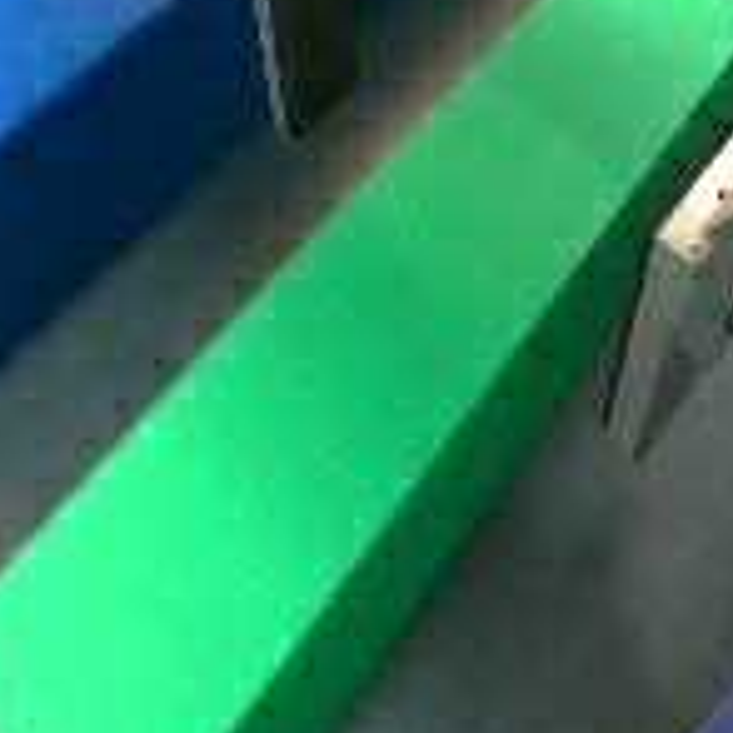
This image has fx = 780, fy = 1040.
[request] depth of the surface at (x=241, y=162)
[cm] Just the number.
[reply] 19.4
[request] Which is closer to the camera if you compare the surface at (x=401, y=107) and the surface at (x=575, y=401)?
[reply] surface at (x=575, y=401)
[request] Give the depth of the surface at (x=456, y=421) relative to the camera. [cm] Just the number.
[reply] 11.7
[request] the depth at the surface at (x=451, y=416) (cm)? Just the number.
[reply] 11.8
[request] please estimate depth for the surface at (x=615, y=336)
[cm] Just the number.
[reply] 16.7
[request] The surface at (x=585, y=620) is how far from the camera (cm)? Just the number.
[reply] 14.0
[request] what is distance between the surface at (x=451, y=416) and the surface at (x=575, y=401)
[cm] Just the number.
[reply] 5.3
